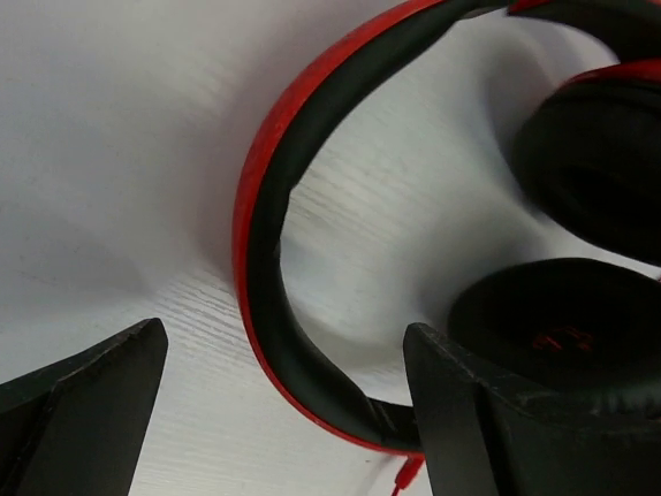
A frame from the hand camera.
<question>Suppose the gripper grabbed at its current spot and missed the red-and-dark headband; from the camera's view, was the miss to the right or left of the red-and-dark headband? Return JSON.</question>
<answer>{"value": "left"}</answer>
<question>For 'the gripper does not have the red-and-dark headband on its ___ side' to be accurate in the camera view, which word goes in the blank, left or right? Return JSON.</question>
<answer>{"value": "left"}</answer>
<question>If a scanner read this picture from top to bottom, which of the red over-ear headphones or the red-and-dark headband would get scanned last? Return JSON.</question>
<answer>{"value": "the red over-ear headphones"}</answer>
